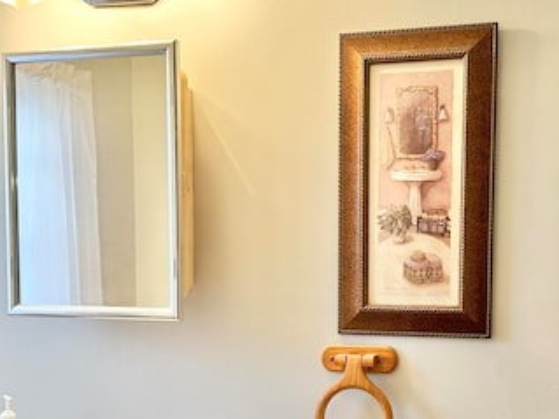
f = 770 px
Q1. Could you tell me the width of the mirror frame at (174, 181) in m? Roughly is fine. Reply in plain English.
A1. About 0.3 meters, judging by the image.

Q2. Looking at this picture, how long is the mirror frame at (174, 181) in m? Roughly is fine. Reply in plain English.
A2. My estimate is 0.5 meters.

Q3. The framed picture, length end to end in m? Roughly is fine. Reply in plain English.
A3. Looks like 0.5 meters.

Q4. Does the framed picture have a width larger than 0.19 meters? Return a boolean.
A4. True

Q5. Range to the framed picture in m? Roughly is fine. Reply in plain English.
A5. About 1.3 meters.

